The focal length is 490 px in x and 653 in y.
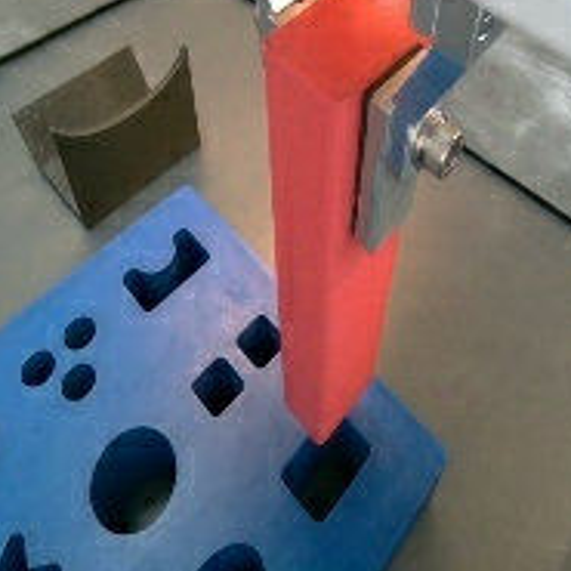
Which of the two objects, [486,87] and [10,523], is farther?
[486,87]

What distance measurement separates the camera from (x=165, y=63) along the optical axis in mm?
523

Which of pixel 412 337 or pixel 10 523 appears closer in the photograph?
pixel 10 523

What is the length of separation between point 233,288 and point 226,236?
0.116ft

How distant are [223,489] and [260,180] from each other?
0.775ft

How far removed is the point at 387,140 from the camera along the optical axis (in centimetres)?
11.4

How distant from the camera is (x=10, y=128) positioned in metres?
0.474

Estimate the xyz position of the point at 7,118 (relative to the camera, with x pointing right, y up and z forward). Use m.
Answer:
(-0.272, 0.123, 0.481)

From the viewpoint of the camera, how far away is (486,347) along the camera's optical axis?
13.40 inches

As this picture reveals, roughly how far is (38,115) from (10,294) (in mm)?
129

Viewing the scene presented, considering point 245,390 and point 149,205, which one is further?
point 149,205

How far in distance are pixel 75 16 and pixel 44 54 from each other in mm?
53

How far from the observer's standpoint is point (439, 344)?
0.342m

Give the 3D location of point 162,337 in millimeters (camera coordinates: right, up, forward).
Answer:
(-73, -23, 291)

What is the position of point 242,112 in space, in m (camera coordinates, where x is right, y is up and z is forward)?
(-0.042, 0.128, 0.478)

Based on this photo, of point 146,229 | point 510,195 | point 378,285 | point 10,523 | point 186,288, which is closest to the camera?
point 378,285

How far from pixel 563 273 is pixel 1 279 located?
43.9 cm

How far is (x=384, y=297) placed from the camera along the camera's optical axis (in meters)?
0.190

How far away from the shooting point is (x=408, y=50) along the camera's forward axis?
117 mm

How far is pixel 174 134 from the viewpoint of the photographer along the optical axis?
0.427m

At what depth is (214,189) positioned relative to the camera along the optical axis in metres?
0.425

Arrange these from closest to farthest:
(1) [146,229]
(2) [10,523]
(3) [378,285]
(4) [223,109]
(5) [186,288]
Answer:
1. (3) [378,285]
2. (2) [10,523]
3. (5) [186,288]
4. (1) [146,229]
5. (4) [223,109]

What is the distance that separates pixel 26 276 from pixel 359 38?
1.126 feet
